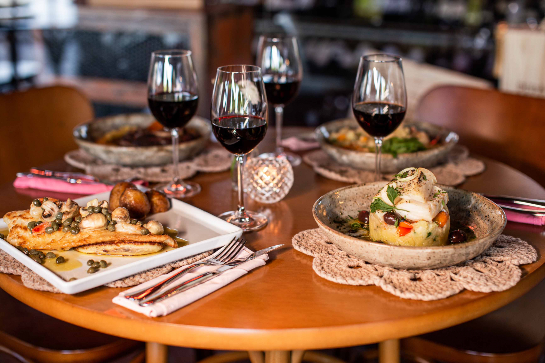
**Question:** What would you say the width of the wine glass located at 239,127 is, in cm? Reply in plain English.
**Answer:** Best guess: 7.3 cm.

**Question:** Depth estimate for the white cloth napkin located at 190,292, please. Give it in cm. Reply in plain English.
**Answer:** Looks like 90.7 cm.

**Question:** So how long's the wine glass located at 239,127, in cm? Reply in plain English.
**Answer:** Maybe 22.1 cm.

**Question:** Can u tell how long the crochet placemat located at 420,280 is
Give it in cm. Reply in plain English.
**Answer:** around 29.0 cm

**Question:** Between the wine glass located at 239,127 and the stone serving bowl located at 408,255, which is further from where the shot was taken? Reply in plain English.
**Answer:** The wine glass.

